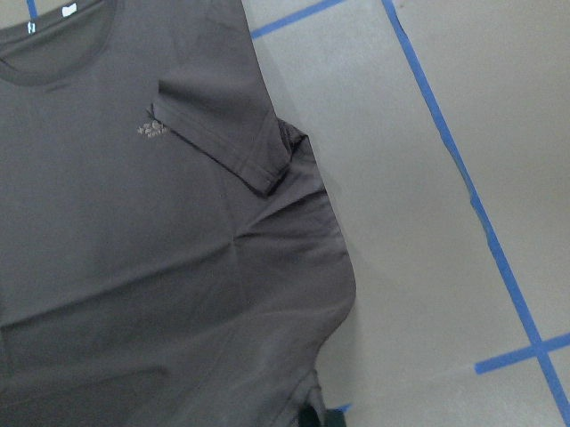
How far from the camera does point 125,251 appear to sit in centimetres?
44.0

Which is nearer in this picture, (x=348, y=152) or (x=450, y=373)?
(x=450, y=373)

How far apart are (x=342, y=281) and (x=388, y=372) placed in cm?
9.3

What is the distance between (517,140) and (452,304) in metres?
0.169

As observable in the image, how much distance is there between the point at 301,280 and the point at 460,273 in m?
0.150

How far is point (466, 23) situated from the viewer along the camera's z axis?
0.422 metres

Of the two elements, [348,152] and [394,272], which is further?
[348,152]

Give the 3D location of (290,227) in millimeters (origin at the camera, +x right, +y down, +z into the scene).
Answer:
(5, 15, 417)

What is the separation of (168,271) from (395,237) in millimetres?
233

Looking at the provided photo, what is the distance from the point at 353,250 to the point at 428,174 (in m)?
0.105

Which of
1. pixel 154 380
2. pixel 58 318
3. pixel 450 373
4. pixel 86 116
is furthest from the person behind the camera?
pixel 86 116

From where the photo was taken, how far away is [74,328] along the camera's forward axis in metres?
0.435

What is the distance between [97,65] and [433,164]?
0.398 metres

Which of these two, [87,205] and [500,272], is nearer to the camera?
[500,272]

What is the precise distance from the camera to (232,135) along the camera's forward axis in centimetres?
44.4

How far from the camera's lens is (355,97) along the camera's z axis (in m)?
0.430

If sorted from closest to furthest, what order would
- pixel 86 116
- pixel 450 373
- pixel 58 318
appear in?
pixel 450 373, pixel 58 318, pixel 86 116

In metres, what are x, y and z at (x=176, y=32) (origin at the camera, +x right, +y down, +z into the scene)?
(-0.127, -0.208, 0.477)

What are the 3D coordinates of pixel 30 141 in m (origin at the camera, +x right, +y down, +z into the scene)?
(-0.300, -0.082, 0.482)

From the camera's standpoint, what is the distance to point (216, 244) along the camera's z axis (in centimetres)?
42.6

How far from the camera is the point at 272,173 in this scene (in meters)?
0.430

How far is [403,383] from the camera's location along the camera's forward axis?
0.379 meters

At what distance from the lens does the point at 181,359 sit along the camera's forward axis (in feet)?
1.344
